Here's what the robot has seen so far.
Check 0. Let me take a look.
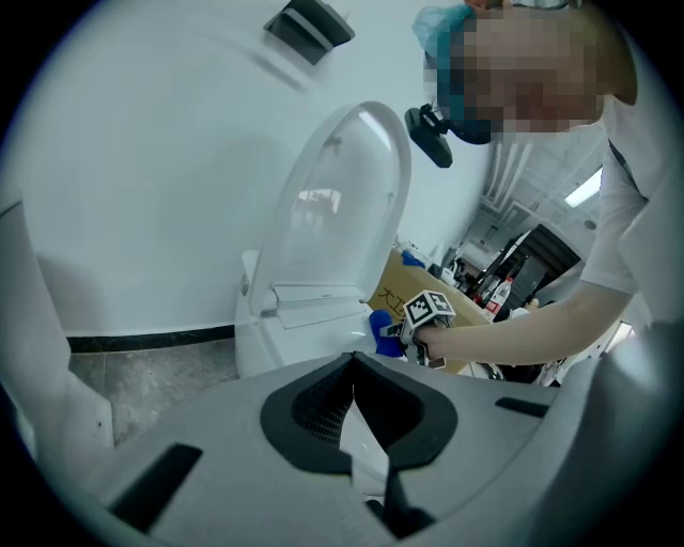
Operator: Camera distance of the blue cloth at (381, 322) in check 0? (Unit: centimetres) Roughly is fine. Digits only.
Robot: 45
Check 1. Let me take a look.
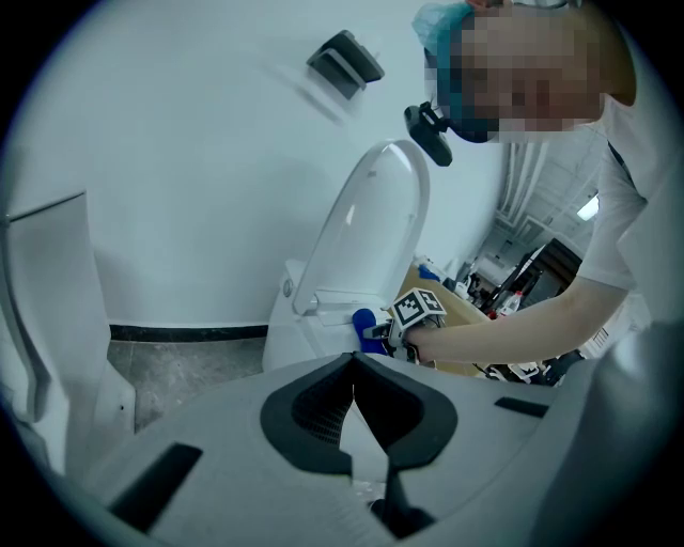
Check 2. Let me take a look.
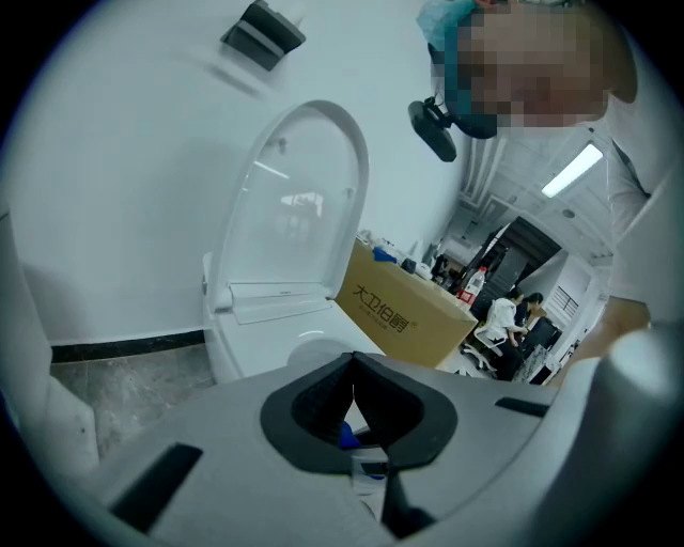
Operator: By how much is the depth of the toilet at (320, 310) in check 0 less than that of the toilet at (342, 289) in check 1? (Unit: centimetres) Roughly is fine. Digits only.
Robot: 8
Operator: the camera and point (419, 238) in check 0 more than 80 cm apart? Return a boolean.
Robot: true
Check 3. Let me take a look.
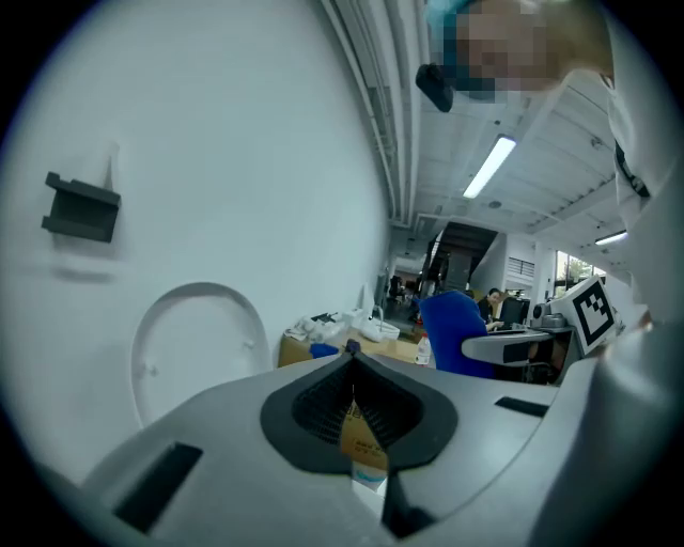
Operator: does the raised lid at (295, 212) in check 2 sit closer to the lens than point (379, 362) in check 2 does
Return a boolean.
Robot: false
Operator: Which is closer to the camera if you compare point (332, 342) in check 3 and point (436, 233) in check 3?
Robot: point (332, 342) in check 3
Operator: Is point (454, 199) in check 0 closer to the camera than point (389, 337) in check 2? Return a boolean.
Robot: false
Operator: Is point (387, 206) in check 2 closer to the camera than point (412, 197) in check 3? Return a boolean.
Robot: true
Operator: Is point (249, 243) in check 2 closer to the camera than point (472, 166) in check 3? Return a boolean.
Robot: true
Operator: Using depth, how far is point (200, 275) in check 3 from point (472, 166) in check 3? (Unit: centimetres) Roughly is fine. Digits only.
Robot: 286
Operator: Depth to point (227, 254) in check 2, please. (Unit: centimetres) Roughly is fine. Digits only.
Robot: 29
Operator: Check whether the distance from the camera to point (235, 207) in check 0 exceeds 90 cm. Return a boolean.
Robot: false
